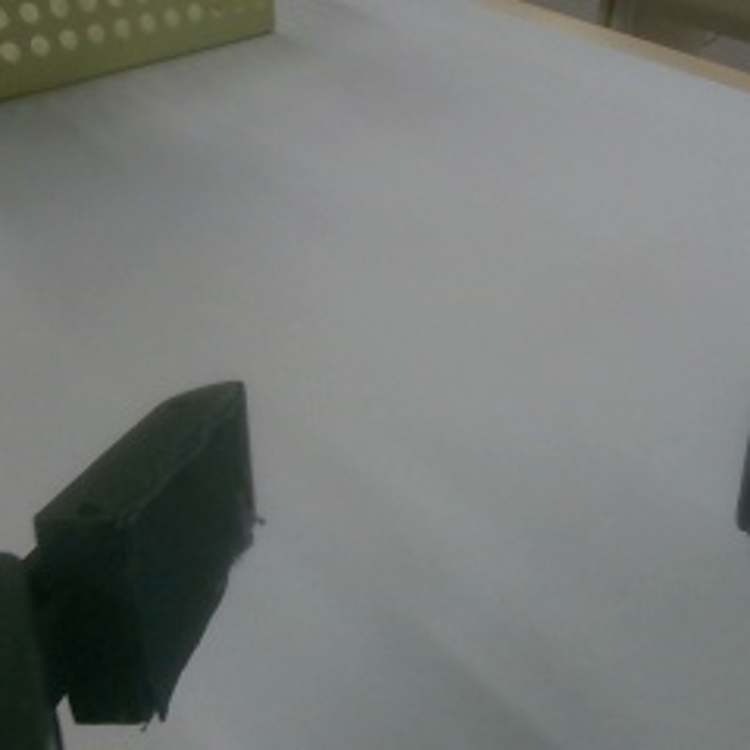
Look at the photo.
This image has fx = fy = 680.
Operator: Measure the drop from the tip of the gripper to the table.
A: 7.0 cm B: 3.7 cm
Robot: A
